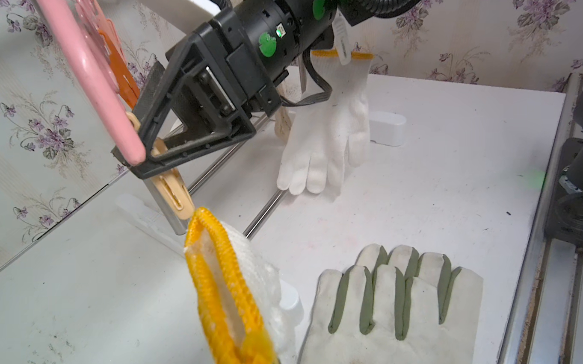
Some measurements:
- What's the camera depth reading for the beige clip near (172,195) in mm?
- 197 millimetres
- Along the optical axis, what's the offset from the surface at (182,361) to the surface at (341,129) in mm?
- 93 millimetres
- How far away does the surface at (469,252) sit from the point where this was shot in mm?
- 390 millimetres
